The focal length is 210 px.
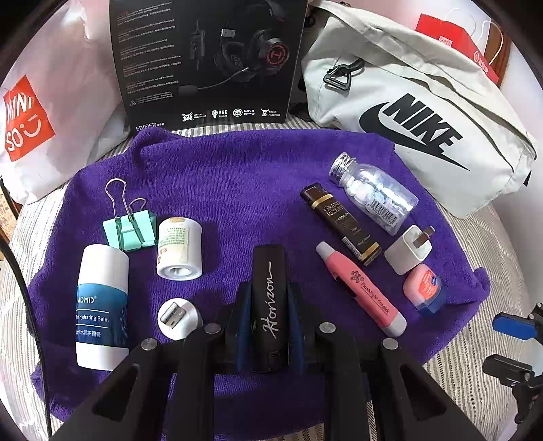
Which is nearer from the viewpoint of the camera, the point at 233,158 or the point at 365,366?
the point at 365,366

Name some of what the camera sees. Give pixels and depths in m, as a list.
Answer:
- dark brown tube (339, 222): 0.152 m
- white balm tube (102, 305): 0.082 m
- small pink-lidded jar (423, 288): 0.120 m
- small white bottle (179, 249): 0.109 m
- round white USB plug (176, 317): 0.092 m
- green binder clip (131, 229): 0.126 m

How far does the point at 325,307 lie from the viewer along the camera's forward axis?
0.419ft

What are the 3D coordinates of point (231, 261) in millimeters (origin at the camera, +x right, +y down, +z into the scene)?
(-25, 17, 138)

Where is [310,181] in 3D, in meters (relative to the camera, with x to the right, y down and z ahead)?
(0.038, -0.049, 0.184)

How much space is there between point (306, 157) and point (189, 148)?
0.11 m

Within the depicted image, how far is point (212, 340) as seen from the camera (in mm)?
71

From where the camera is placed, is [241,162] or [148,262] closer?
[148,262]

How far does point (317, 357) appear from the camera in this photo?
67mm

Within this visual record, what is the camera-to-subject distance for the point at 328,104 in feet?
0.70

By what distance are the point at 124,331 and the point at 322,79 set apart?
0.997 feet

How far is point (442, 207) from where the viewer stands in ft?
0.68

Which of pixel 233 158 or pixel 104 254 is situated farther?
pixel 233 158

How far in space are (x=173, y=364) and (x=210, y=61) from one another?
256 mm

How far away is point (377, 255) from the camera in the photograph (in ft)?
0.50

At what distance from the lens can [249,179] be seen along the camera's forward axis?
0.18 meters

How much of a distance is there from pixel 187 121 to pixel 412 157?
0.907ft

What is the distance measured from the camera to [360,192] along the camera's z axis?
162mm
